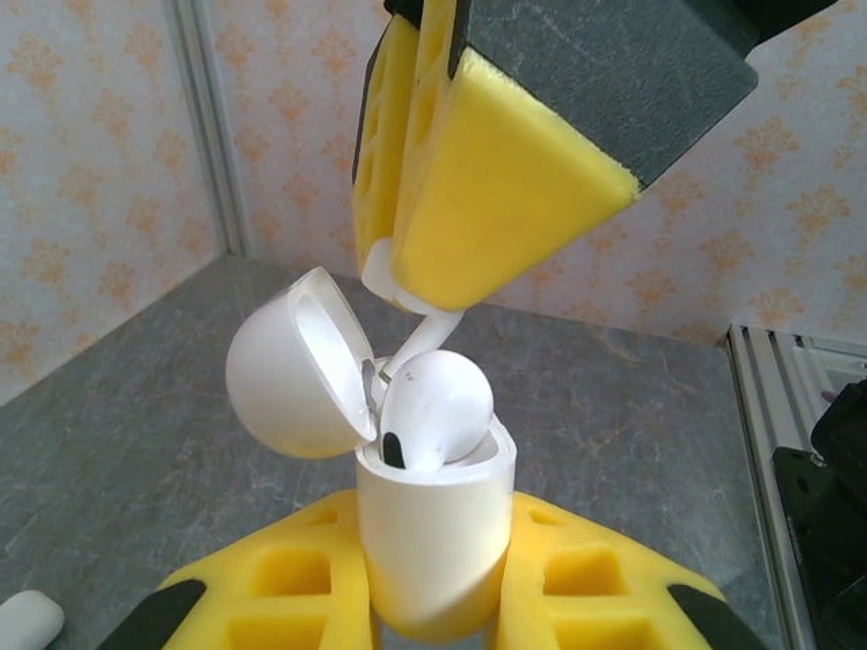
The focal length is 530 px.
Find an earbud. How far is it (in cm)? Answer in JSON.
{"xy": [438, 406], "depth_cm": 7.1}
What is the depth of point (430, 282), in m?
0.091
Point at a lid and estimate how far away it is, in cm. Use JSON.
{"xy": [300, 352], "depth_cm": 7.3}
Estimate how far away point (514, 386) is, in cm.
56.4
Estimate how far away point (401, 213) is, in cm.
8.9
